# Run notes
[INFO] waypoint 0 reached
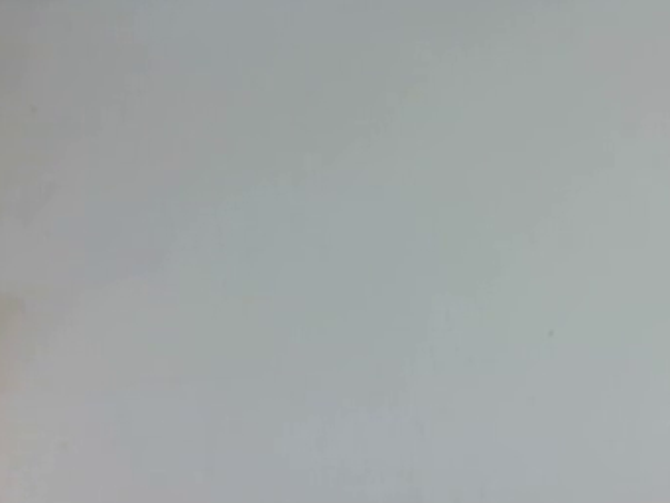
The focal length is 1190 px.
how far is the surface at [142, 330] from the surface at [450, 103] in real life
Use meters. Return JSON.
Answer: {"estimate_m": 0.169}
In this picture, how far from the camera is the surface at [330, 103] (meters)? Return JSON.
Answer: {"estimate_m": 0.492}
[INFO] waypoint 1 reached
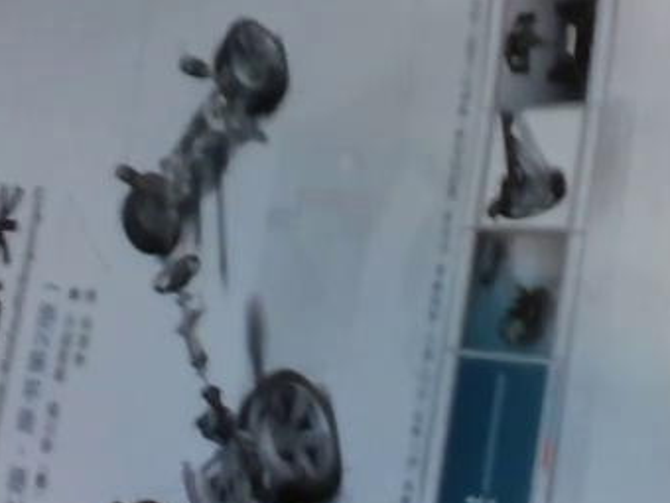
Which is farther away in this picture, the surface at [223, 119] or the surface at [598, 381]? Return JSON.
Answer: {"estimate": "surface at [223, 119]"}
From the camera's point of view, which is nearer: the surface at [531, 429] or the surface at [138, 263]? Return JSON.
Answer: {"estimate": "surface at [531, 429]"}
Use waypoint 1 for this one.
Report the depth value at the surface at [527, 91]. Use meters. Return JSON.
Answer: {"estimate_m": 0.243}
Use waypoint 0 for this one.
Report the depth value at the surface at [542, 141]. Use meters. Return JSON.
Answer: {"estimate_m": 0.457}
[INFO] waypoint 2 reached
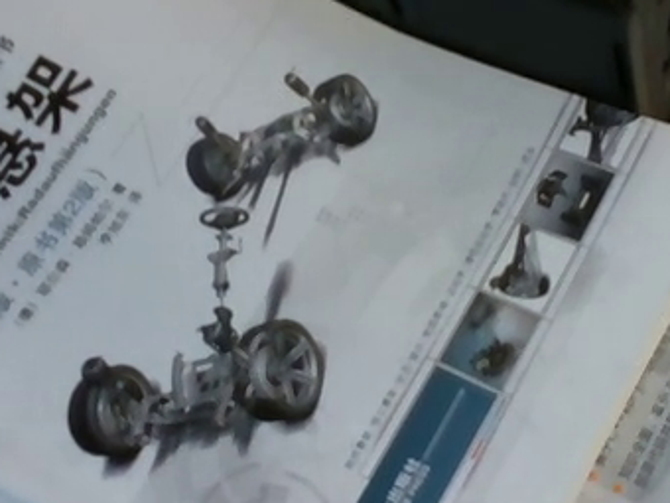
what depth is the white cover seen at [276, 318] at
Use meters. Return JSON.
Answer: {"estimate_m": 0.355}
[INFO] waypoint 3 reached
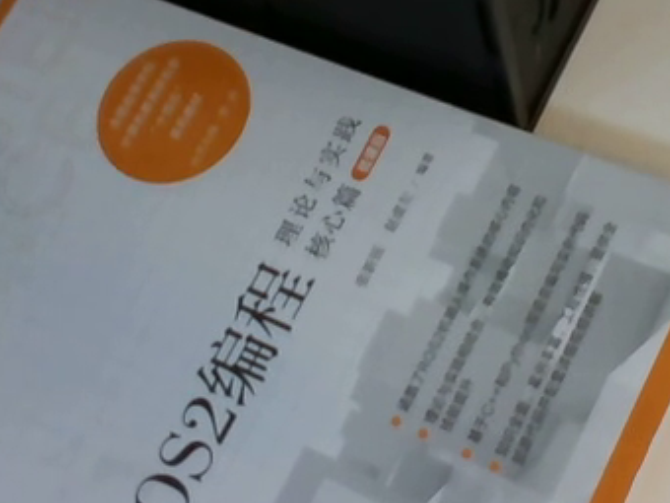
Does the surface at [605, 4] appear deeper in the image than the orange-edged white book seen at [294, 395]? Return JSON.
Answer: {"estimate": true}
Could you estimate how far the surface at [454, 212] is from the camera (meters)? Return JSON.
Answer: {"estimate_m": 0.355}
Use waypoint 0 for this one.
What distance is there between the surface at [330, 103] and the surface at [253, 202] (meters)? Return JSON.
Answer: {"estimate_m": 0.073}
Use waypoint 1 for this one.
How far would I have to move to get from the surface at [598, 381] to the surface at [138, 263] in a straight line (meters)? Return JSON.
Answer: {"estimate_m": 0.130}
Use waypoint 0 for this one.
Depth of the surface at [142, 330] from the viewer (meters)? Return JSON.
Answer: {"estimate_m": 0.386}
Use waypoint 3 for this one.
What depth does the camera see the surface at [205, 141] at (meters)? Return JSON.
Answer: {"estimate_m": 0.386}
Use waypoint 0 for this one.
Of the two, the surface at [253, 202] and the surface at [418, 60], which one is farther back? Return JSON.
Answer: {"estimate": "surface at [418, 60]"}
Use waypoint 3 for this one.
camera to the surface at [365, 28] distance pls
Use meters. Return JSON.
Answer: {"estimate_m": 0.374}
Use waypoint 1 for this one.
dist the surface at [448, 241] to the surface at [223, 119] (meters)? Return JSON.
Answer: {"estimate_m": 0.072}
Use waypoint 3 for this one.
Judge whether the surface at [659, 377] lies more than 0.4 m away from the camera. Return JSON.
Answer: {"estimate": false}
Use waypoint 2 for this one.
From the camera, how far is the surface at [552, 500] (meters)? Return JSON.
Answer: {"estimate_m": 0.312}
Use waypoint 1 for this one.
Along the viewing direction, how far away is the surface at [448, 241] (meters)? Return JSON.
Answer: {"estimate_m": 0.249}
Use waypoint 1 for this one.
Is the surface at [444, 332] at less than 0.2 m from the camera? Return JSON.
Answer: {"estimate": false}
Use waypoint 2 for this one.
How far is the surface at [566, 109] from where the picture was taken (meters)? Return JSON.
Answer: {"estimate_m": 0.358}
